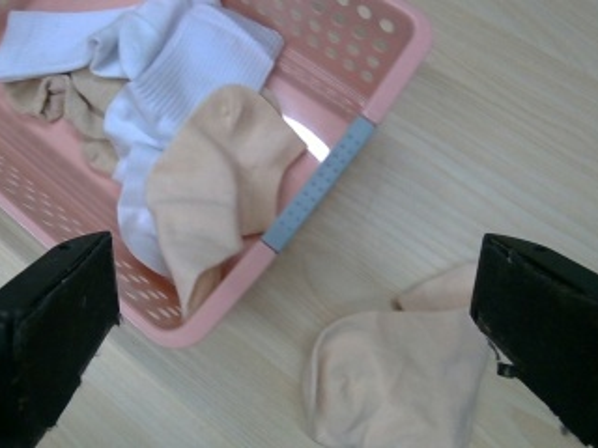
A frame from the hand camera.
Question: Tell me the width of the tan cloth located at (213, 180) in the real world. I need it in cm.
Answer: about 7.4 centimetres

